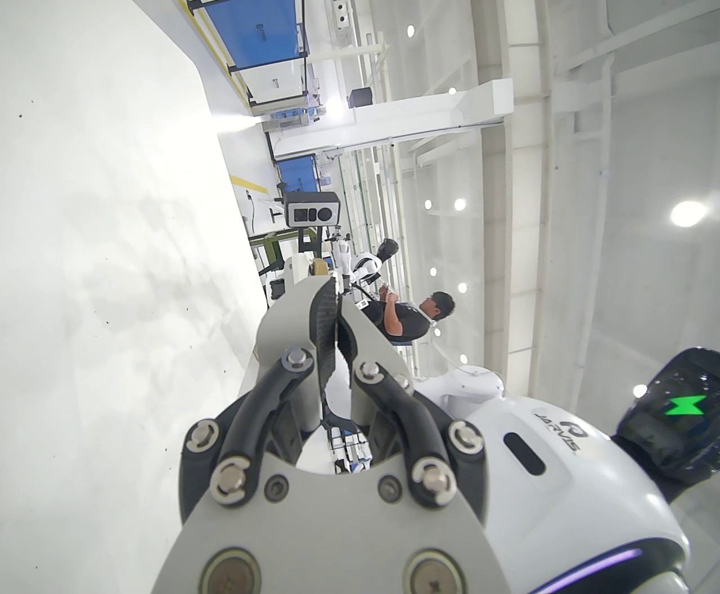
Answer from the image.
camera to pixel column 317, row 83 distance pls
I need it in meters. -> ~4.73m
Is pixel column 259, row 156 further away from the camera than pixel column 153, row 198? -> yes
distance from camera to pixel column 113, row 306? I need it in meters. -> ~0.23m
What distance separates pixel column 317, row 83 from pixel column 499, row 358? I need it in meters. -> ~5.70m
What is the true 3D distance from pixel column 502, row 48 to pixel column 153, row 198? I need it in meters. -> ~4.05m
